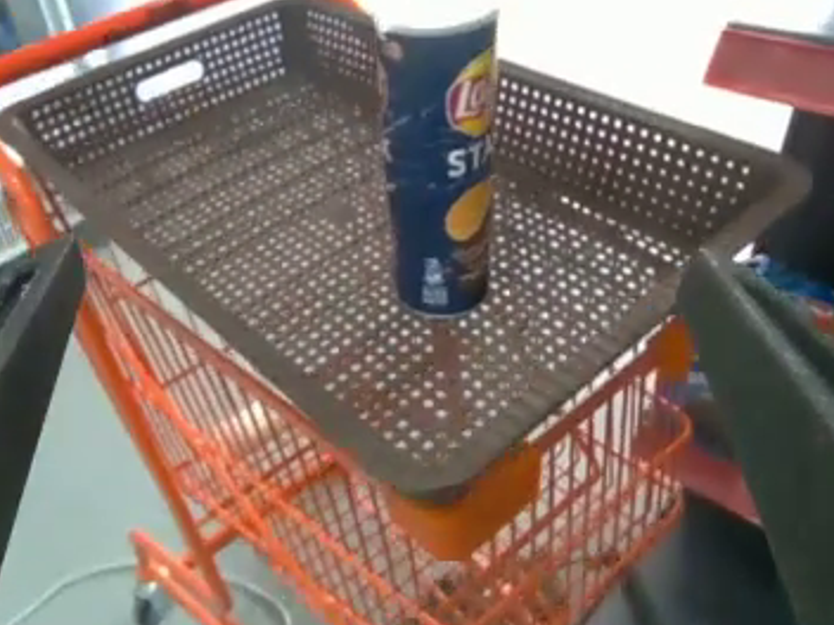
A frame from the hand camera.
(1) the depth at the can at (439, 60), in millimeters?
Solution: Estimated at 401 mm.
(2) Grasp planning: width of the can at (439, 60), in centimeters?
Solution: About 5.9 cm.
